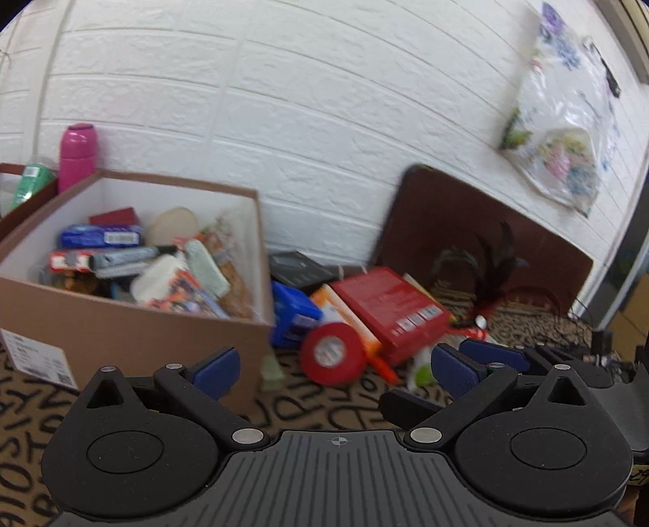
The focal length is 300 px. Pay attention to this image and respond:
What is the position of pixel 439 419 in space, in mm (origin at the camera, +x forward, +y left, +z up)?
(67, -26, -36)

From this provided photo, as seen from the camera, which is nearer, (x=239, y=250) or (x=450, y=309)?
(x=239, y=250)

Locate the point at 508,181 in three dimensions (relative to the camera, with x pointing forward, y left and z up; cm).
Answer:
(56.5, -37.6, 20.7)

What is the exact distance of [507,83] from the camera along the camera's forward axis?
0.442 meters

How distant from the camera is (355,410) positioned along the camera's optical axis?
308 millimetres

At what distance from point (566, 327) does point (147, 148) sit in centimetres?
115.1

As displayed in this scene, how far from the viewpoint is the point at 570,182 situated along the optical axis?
1.851 ft

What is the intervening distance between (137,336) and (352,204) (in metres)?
0.405

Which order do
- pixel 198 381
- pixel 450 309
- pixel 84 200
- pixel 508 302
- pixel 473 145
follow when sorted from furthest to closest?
1. pixel 508 302
2. pixel 450 309
3. pixel 473 145
4. pixel 84 200
5. pixel 198 381

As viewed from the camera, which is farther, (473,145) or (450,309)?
(450,309)

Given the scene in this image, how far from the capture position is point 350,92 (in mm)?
404

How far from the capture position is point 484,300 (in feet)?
1.657

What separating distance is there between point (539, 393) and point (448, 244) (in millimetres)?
545

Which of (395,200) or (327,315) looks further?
(395,200)

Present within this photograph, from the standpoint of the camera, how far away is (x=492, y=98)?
1.494 ft

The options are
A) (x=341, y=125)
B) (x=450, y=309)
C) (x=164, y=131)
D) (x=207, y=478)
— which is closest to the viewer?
(x=207, y=478)

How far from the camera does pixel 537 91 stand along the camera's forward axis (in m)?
0.418

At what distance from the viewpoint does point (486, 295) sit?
50.2 cm

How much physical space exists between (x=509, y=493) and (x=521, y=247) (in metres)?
0.745

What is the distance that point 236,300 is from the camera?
11.70 inches

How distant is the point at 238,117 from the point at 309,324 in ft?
1.019

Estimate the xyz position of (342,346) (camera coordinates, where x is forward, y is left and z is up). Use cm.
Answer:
(32.6, -0.6, -7.8)

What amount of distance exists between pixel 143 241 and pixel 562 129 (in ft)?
2.542
